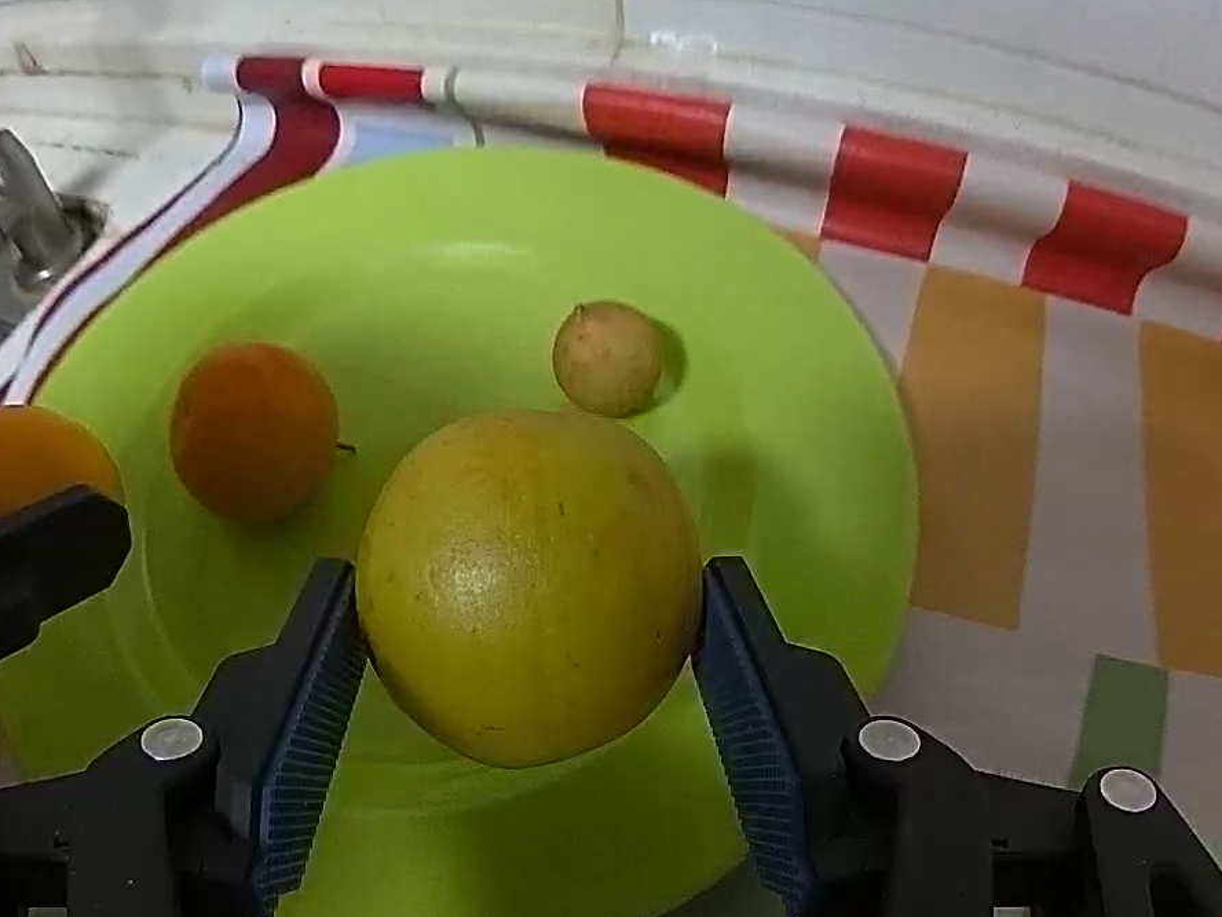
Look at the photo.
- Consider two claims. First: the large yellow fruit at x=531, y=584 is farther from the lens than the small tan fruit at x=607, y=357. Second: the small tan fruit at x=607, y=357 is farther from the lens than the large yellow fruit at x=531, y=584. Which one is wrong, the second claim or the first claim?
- The first claim.
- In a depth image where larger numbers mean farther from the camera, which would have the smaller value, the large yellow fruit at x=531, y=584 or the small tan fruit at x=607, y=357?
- The large yellow fruit.
